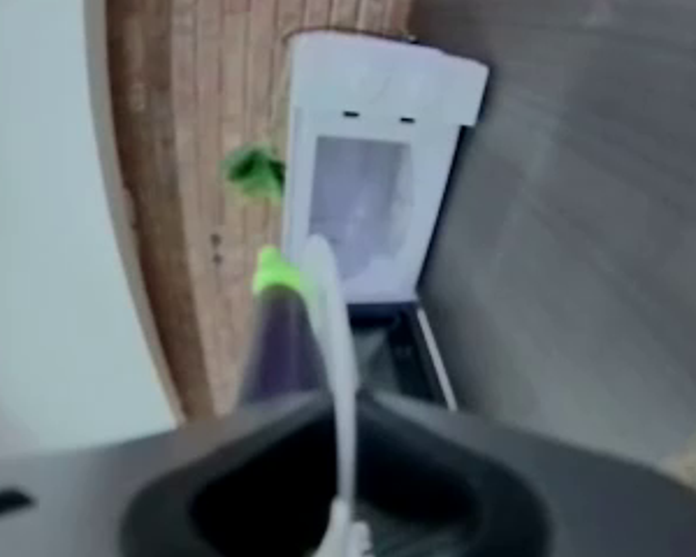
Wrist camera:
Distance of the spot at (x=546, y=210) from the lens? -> 32.9 centimetres.
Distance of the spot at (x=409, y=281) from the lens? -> 63.7 centimetres.
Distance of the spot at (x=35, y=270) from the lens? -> 75.6 centimetres.
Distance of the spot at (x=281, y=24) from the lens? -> 61.8 centimetres.
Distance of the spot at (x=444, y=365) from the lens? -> 56.4 centimetres.
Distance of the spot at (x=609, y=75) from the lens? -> 22.8 centimetres.
